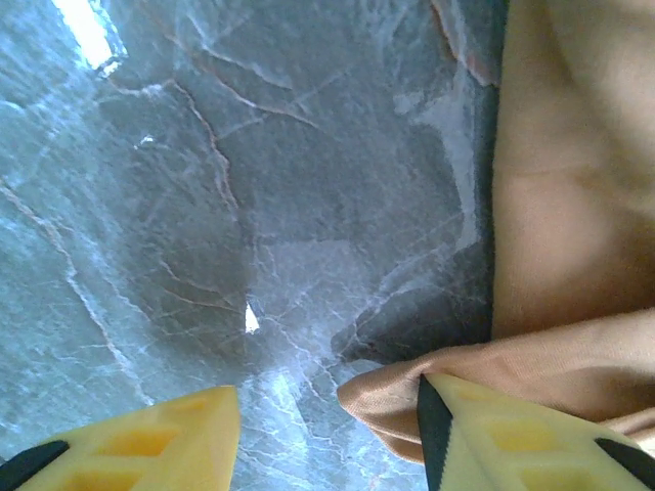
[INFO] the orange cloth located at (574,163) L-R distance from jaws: 44 millimeters to the right
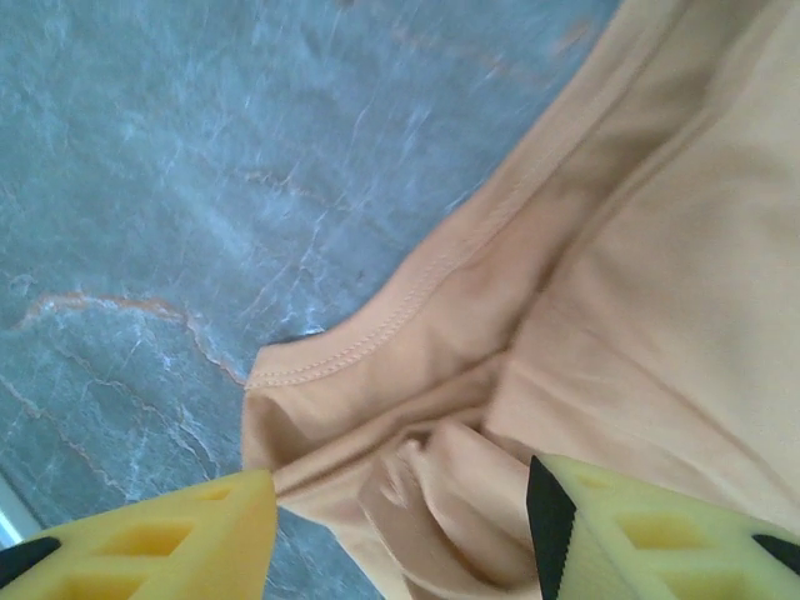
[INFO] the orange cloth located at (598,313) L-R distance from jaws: 56 millimeters to the right
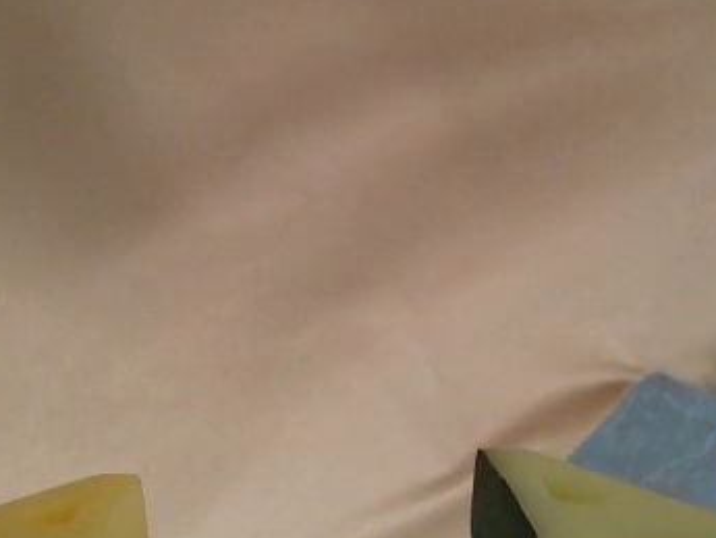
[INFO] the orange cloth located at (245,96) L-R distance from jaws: 12 millimeters to the left
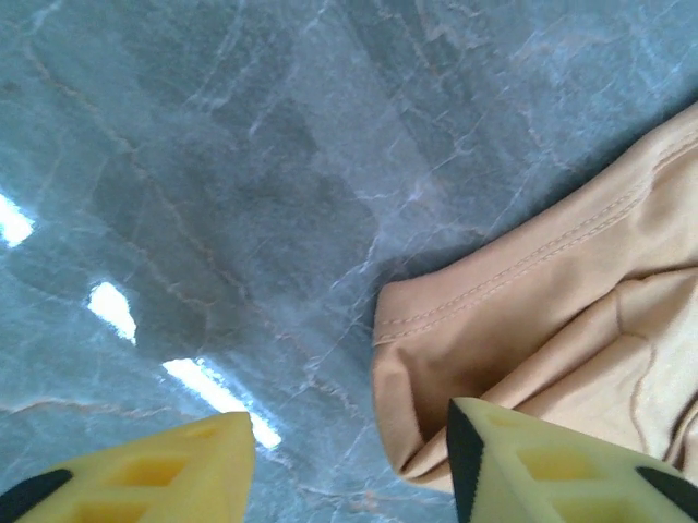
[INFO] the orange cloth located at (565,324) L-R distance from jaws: 63 millimeters to the right
